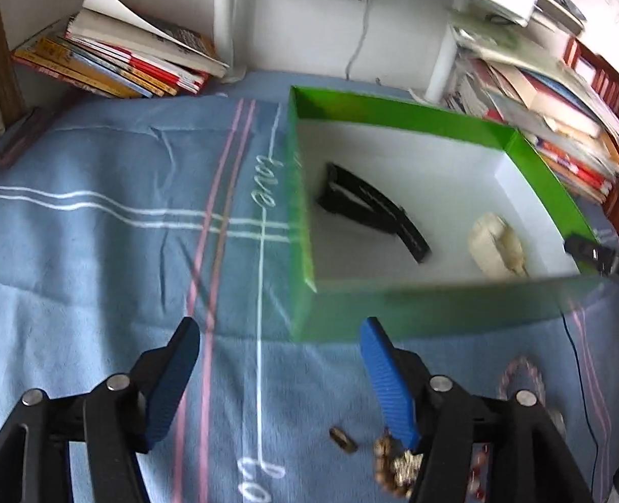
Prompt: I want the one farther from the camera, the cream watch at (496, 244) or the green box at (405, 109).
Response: The green box is the farther one.

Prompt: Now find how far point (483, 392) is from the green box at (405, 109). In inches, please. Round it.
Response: Somewhere around 10in.

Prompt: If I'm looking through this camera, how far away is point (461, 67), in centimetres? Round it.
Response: I'd estimate 36cm.

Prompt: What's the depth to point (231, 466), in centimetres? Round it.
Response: Point (231, 466) sits about 14cm away.

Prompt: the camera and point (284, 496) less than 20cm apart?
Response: yes

